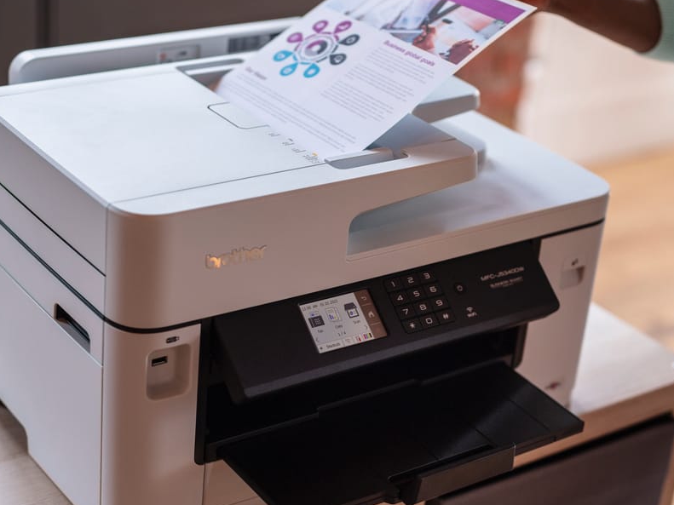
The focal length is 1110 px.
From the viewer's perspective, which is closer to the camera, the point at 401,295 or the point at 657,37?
the point at 401,295

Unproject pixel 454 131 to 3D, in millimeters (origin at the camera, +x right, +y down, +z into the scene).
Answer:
(135, -139, 1283)

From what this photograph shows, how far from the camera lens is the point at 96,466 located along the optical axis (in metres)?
1.02

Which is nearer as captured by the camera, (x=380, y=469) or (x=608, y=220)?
(x=380, y=469)

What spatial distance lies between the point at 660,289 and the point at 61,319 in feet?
7.33

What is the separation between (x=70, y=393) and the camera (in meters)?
1.04

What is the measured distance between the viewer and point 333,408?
112 cm

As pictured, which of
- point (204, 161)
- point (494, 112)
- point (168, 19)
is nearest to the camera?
point (204, 161)

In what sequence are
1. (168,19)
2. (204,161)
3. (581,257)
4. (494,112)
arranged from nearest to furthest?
(204,161), (581,257), (168,19), (494,112)

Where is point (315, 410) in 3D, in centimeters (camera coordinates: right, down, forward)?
(-2, 16, 111)

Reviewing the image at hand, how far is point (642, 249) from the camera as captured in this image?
10.4 feet

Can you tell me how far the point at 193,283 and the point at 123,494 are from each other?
8.8 inches

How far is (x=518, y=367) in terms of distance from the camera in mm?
1254

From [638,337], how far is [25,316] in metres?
0.83

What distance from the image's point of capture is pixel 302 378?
1.00 m

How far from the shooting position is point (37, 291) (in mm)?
1061

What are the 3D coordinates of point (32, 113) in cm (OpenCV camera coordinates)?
(-29, -13, 106)

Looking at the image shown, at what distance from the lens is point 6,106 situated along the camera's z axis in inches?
42.1

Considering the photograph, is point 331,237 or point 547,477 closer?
point 331,237

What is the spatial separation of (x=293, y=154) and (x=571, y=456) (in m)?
0.55

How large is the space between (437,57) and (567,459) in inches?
20.9

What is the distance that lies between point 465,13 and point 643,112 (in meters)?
2.74

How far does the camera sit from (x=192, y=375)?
1.00 m
